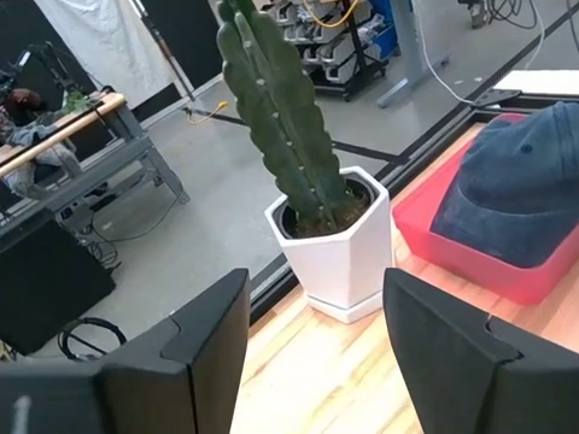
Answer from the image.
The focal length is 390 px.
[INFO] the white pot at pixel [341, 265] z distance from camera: 42 cm
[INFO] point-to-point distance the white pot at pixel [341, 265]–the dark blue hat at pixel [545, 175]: 22 cm
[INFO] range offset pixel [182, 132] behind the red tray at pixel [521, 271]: 387 cm
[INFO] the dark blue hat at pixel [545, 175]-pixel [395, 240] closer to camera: the dark blue hat at pixel [545, 175]
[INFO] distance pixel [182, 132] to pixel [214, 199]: 179 cm
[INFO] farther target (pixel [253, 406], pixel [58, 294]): pixel [58, 294]
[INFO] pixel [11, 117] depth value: 279 cm
